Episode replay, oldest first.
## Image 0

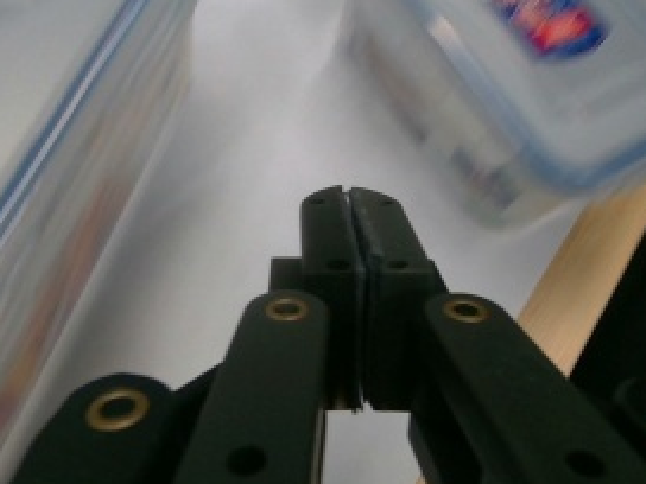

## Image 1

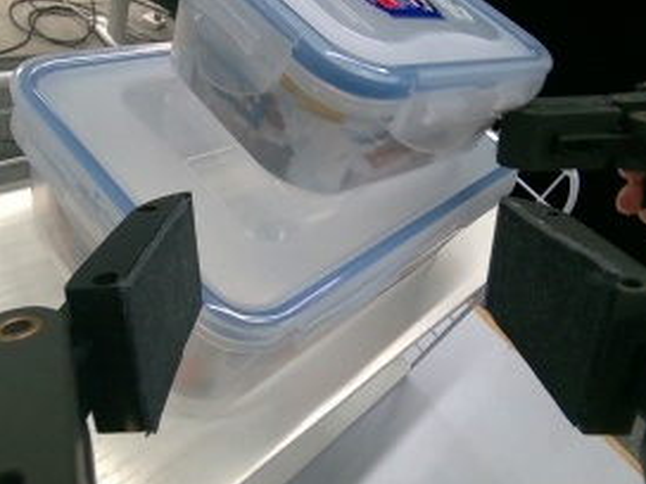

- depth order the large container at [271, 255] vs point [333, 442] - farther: Point [333, 442].
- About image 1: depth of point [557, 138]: 190 mm.
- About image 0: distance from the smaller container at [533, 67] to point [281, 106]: 90 mm.
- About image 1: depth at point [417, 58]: 146 mm.
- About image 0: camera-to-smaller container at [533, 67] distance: 161 mm.
